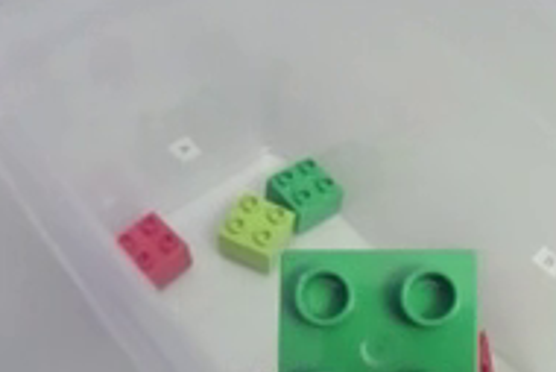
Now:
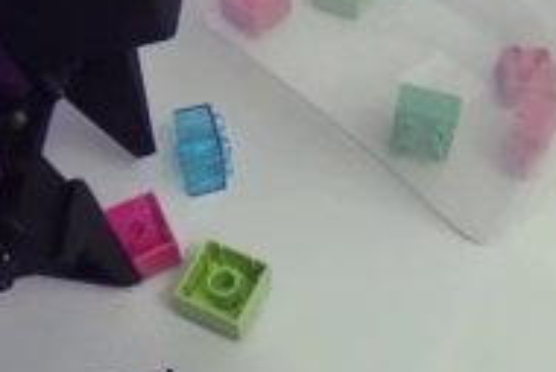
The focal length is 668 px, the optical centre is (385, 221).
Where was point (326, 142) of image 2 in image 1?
out of view
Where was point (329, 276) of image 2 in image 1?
out of view
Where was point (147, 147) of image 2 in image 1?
out of view
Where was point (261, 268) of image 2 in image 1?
out of view
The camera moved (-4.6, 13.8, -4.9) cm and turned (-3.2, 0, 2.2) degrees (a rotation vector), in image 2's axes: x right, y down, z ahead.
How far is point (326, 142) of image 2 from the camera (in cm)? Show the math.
In image 1: out of view, so can't triangulate
Depth by eye ≈ 35.3 cm
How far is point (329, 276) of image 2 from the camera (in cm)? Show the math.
In image 1: out of view, so can't triangulate
Depth by eye ≈ 30.9 cm
